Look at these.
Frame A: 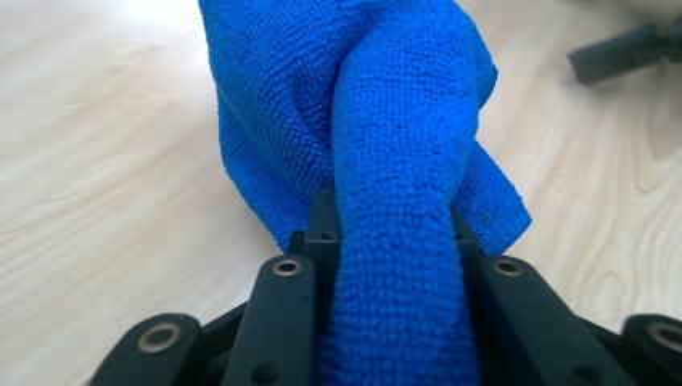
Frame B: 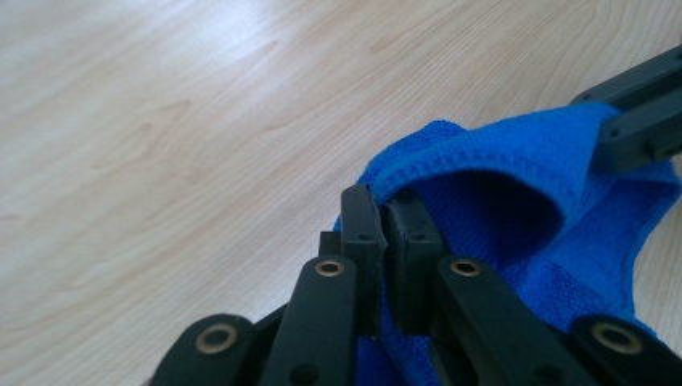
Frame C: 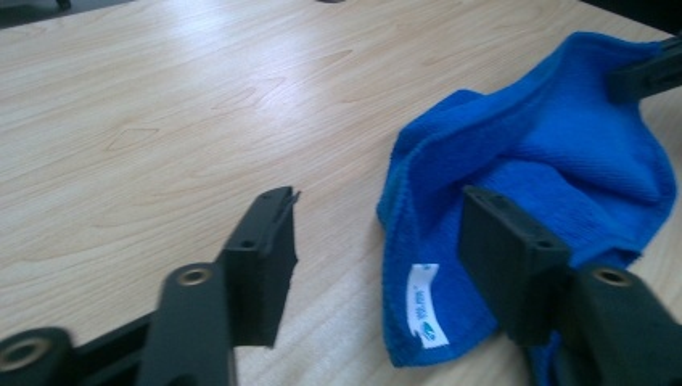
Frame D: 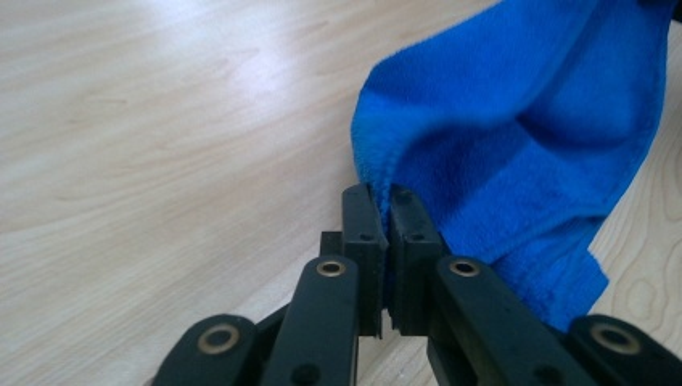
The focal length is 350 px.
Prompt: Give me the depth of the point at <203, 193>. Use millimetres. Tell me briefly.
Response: 181 mm or so.

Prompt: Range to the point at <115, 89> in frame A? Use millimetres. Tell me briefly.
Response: Approximately 200 mm.

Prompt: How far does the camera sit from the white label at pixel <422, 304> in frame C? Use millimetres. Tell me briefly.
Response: About 155 mm.

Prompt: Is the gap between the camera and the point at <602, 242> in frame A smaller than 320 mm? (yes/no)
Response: yes

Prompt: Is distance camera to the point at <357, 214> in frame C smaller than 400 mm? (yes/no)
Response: yes

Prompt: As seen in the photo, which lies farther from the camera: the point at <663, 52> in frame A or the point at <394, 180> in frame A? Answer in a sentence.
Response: The point at <663, 52> in frame A sits farther back.

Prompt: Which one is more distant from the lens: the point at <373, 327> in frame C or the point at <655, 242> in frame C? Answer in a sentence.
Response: That would be the point at <655, 242> in frame C.

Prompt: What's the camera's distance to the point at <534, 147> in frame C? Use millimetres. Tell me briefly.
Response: Maybe 202 mm.

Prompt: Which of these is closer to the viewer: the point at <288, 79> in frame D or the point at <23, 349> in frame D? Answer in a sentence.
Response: The point at <23, 349> in frame D is closest.

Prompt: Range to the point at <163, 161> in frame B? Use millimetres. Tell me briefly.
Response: 182 mm.

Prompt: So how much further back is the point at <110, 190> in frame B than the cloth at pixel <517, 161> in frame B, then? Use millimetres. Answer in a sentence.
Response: It's 90 mm farther away.

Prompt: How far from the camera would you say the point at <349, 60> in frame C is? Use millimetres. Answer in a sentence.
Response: Its depth is about 292 mm.

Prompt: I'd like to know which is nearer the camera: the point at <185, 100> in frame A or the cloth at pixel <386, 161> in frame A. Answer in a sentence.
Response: The nearer one is the cloth at pixel <386, 161> in frame A.

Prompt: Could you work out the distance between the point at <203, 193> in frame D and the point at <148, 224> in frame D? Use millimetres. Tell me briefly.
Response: Straight line: 29 mm.

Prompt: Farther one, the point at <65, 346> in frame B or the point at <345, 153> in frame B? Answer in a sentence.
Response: The point at <345, 153> in frame B, it's more distant.

